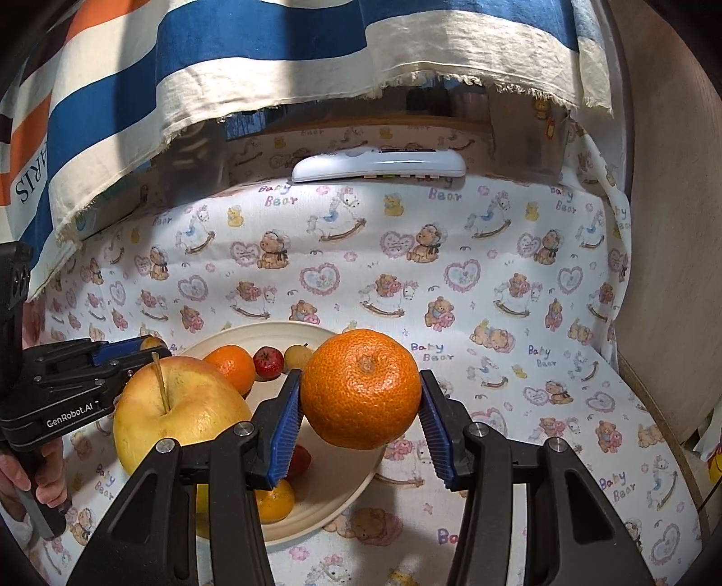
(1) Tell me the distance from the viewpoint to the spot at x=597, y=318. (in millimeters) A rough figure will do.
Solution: 237 millimetres
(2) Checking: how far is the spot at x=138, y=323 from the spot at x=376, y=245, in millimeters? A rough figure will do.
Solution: 304 millimetres
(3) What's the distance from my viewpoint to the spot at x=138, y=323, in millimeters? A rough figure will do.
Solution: 264 millimetres
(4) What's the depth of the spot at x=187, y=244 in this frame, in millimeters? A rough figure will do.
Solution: 217 millimetres
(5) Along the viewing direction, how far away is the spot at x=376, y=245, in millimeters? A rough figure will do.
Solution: 227 millimetres
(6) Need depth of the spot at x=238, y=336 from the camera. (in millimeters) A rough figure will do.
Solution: 238 millimetres
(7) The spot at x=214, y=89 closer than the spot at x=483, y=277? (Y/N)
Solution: Y
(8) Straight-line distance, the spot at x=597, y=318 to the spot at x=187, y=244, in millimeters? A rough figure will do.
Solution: 447 millimetres
